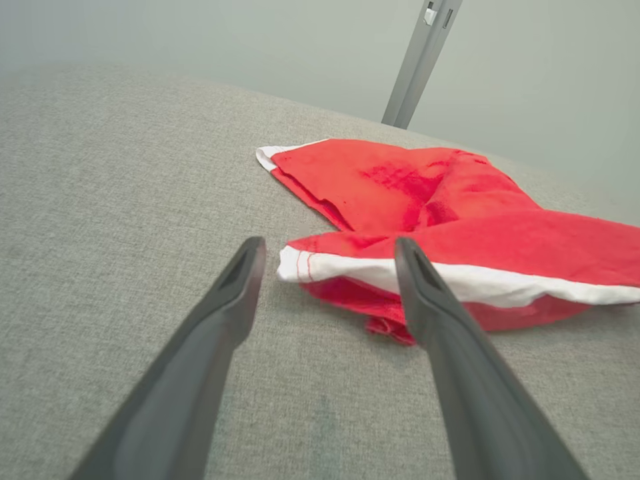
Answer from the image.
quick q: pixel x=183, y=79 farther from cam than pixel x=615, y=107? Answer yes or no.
No
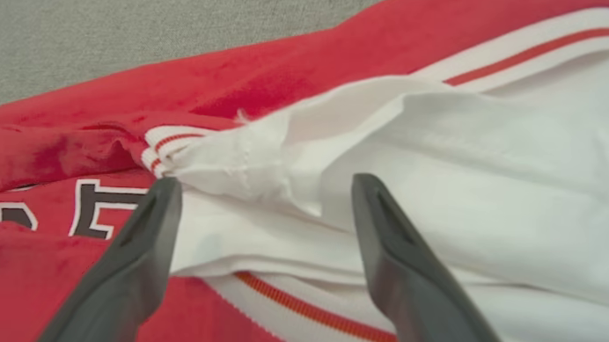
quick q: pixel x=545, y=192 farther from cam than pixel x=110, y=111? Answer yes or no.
No
